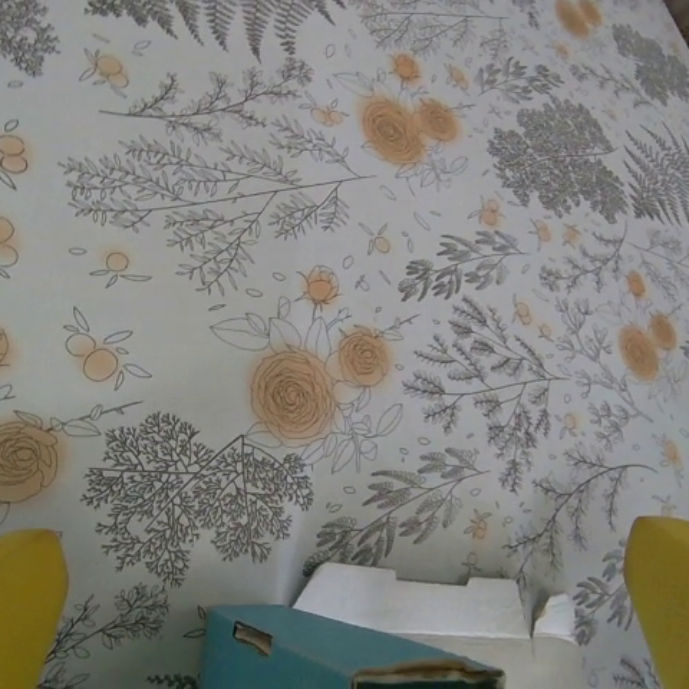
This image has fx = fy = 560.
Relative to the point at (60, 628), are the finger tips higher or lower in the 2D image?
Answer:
In the 2D image, the finger tips appear higher than the point at (60, 628).
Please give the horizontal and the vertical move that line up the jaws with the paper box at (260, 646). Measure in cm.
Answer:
It needs 2.0 centimetres left and 6.2 centimetres down.
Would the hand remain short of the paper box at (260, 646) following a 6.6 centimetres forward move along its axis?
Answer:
No.
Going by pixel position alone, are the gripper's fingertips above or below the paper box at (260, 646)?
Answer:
In the photo, the gripper's fingertips are above the paper box at (260, 646).
